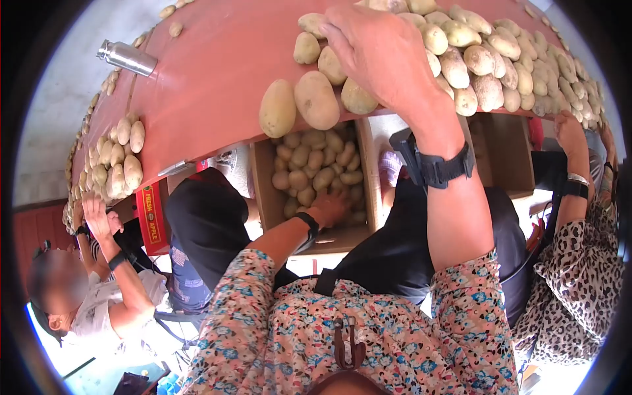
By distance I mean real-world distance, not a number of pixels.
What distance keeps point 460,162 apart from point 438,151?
1.02 inches

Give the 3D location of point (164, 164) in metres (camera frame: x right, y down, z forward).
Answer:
(-0.377, -0.109, 0.362)

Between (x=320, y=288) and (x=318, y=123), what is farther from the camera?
(x=320, y=288)

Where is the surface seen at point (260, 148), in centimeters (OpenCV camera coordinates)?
(-17.2, -16.7, 51.2)

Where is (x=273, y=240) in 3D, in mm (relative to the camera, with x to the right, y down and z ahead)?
(-89, 53, 354)

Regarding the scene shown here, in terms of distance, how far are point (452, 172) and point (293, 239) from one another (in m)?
0.293

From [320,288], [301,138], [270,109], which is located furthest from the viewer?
[301,138]

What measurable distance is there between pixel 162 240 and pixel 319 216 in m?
0.770

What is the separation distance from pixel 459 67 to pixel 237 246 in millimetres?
511

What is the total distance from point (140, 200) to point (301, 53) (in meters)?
0.830

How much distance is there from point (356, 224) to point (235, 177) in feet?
1.654

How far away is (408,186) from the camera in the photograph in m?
0.310

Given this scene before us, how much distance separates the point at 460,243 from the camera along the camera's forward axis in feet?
0.634

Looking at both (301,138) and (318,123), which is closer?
(318,123)

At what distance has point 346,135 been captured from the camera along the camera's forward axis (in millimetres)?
557

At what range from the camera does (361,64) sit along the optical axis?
0.415 ft

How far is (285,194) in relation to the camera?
0.641 metres

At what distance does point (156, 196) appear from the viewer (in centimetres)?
68.6

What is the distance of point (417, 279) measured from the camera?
0.946 feet

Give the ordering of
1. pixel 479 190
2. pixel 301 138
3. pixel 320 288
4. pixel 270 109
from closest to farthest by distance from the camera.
pixel 479 190
pixel 270 109
pixel 320 288
pixel 301 138

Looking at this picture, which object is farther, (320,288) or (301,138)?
(301,138)

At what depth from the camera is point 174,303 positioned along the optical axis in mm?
477

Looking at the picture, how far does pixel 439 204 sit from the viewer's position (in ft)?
0.631
